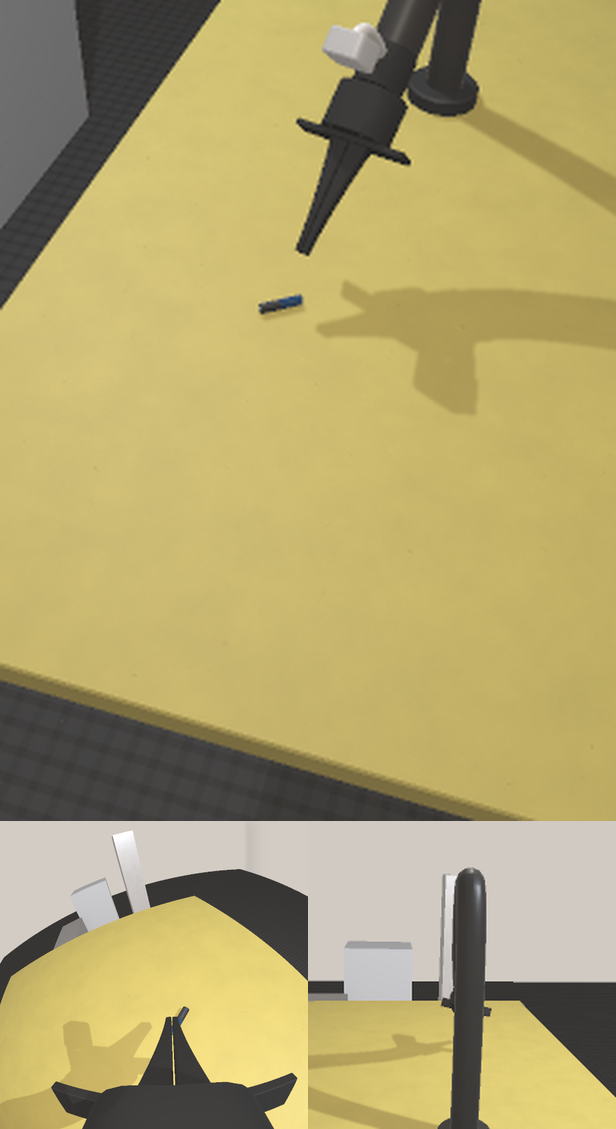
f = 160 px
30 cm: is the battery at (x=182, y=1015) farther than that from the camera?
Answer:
No
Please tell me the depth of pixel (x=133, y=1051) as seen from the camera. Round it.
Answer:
20 cm
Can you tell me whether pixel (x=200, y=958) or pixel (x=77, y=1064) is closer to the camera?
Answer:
Pixel (x=77, y=1064)
